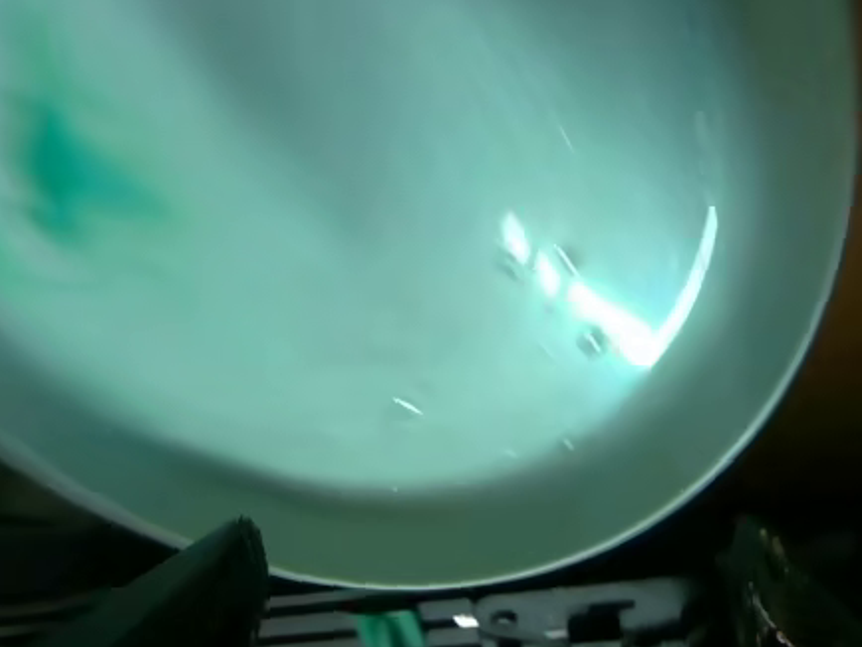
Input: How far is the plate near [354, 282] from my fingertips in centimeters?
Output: Roughly 7.2 cm.
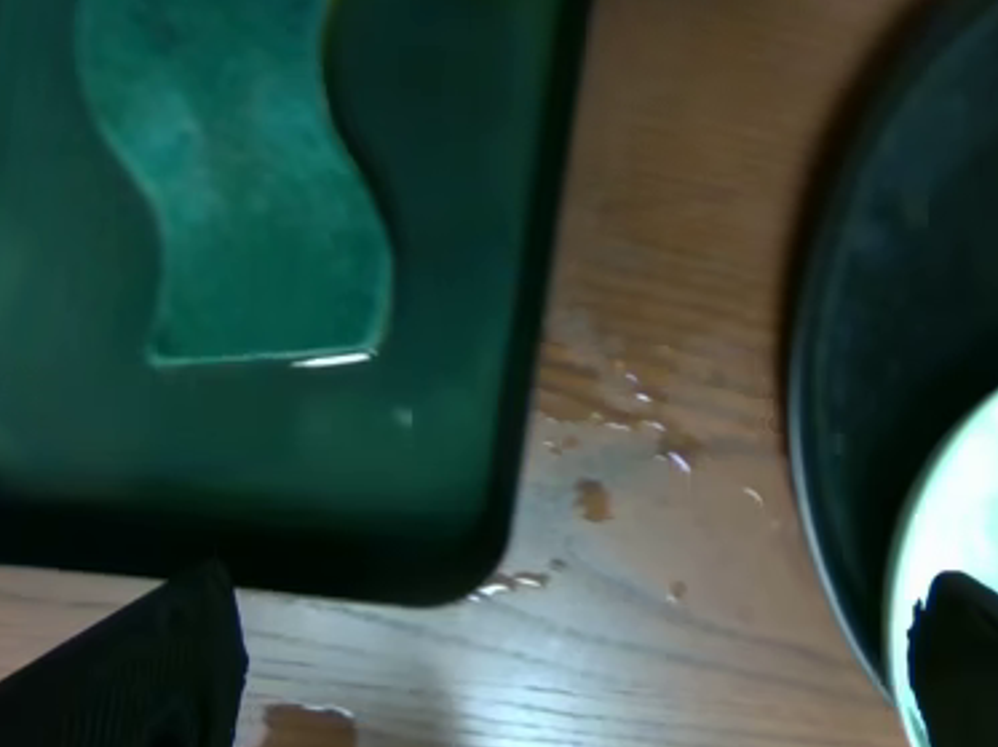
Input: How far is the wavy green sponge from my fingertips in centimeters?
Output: Roughly 19.9 cm.
